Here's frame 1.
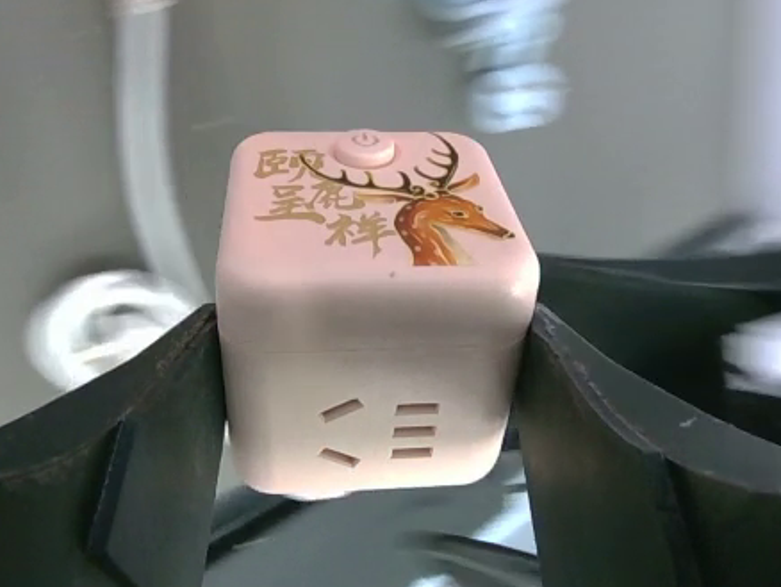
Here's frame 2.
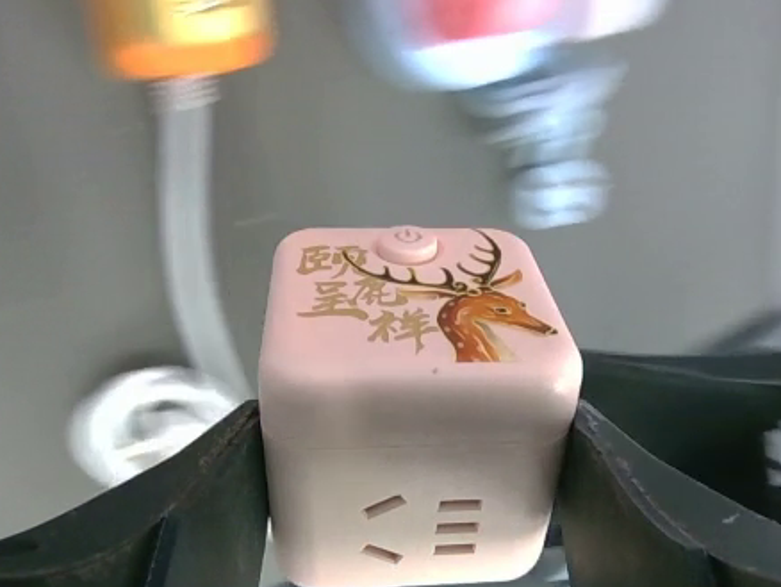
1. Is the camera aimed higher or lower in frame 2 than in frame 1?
Higher.
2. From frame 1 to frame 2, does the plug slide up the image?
No.
